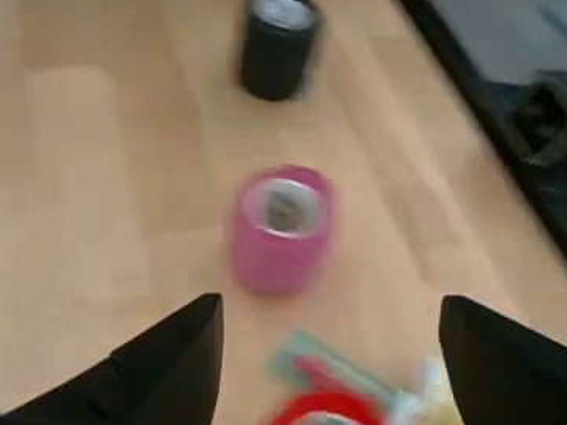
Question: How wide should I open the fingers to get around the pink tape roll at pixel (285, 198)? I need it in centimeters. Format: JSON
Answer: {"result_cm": 4.4}

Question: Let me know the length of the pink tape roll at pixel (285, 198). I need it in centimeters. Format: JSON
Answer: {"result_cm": 6.5}

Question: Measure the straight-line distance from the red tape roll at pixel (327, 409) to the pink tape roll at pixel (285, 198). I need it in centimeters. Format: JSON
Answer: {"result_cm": 9.6}

